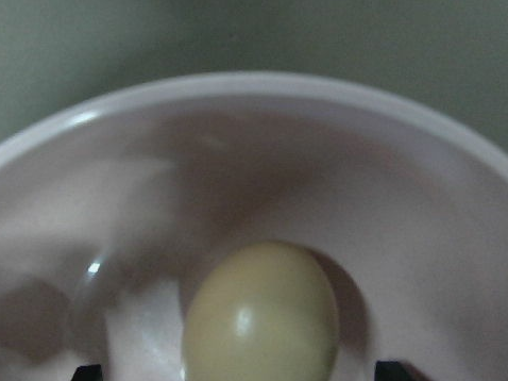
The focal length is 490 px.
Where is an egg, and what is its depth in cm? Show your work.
Position in the image: (259, 342)
Edges: (182, 344), (338, 344)
Size in pixels = 338 - 182 = 156 px
Actual size ~ 4.2 cm
Distance = focal length * actual size / size in pixels = 490 * 4.2 / 156 = 13.2 cm
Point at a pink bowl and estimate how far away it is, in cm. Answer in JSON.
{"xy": [13, 171], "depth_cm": 13.6}
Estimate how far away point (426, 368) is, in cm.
14.0
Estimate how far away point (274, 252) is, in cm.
13.6
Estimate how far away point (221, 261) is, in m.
0.154
